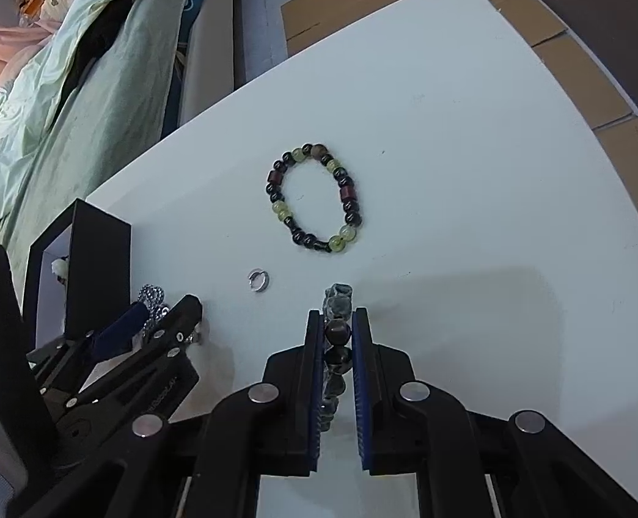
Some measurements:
Is the point at (x=476, y=87) in excess of 8 cm from the lens?
[A] No [B] Yes

[B]

Could you tell me how far apart the point at (x=316, y=405) and the point at (x=162, y=224) really are?
[A] 38.4 cm [B] 24.7 cm

[B]

Camera-to-point at (x=624, y=353) range?
[A] 11.2 cm [B] 6.1 cm

[A]

depth from camera for the point at (x=531, y=310)
[A] 20.5 cm [B] 9.6 cm [C] 6.6 cm [D] 14.0 cm

[D]

I want to know how far the point at (x=493, y=380) is from the camera.
[A] 14.1 cm [B] 6.9 cm

[A]

Estimate how far the point at (x=624, y=353) lies from the point at (x=476, y=87) in the physical scene.
[A] 7.9 cm [B] 15.7 cm [C] 31.2 cm [D] 4.0 cm

[B]

How far back from the lens is the point at (x=162, y=224)?
[A] 14.1 cm [B] 40.6 cm [C] 20.1 cm [D] 28.5 cm

[D]

